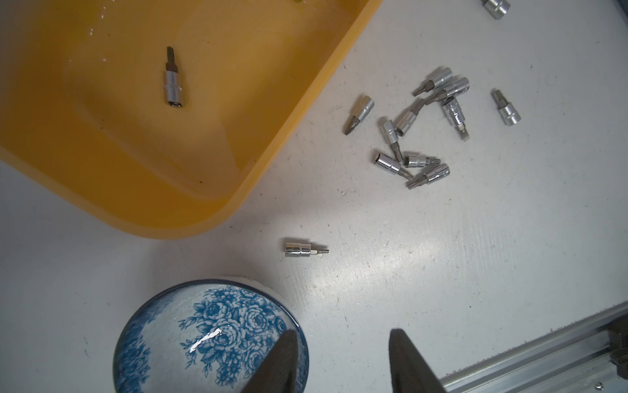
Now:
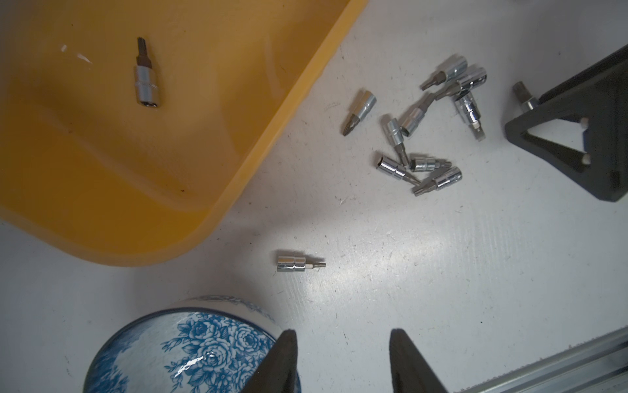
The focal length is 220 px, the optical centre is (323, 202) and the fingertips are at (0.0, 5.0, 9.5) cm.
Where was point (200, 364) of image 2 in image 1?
[212, 344]
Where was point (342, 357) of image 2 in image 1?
[343, 339]
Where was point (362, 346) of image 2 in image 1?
[362, 329]
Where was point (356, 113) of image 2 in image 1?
[357, 115]
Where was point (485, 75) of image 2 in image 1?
[468, 84]
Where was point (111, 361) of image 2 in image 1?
[138, 330]
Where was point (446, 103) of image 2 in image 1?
[434, 108]
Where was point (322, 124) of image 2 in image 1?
[326, 124]
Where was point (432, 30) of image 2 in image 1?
[422, 45]
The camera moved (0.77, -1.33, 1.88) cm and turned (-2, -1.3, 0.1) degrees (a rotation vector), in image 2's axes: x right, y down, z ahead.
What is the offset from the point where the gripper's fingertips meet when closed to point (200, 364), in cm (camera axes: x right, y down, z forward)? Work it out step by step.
In image 1: (212, 344)
Lens distortion: small
With the camera's turn undone = (212, 344) rotated by (2, 1.3, -0.1) degrees = (221, 332)
Parallax in y = 332 - 364 = -32 px
Pixels from centre = 332 - 202 = 130 px
Depth = (focal length · move down - pixels from centre · move ahead) / parallax = (220 · (-1.33) - 130 · 1.88) / (-32) = (-292.6 - 244.4) / (-32) = -537 / (-32) = 16.8 cm
Right of the camera ≈ -9.5 cm
Down from the camera ≈ 11.6 cm
From the fingertips = (right, down, depth) - fingertips = (-9.5, 11.6, 16.8) - (0.0, 5.0, 9.5) = (-9.5, 6.6, 7.3) cm
Would the fingertips close on that exact spot? no
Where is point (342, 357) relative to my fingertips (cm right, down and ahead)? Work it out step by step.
In image 1: (343, 339)
Lens distortion: small
With the camera's turn undone = (343, 339) rotated by (2, 1.3, -0.1) degrees = (348, 329)
Parallax in y = 329 - 357 = -28 px
Pixels from centre = 329 - 202 = 127 px
Depth = (focal length · move down - pixels from centre · move ahead) / parallax = (220 · (-1.33) - 127 · 1.88) / (-28) = (-292.6 - 238.76) / (-28) = -531.36 / (-28) = 19.0 cm
Right of the camera ≈ 1.6 cm
Down from the camera ≈ 12.5 cm
From the fingertips = (right, down, depth) - fingertips = (1.6, 12.5, 19.0) - (0.0, 5.0, 9.5) = (1.6, 7.5, 9.5) cm
Would the fingertips close on that exact spot? no
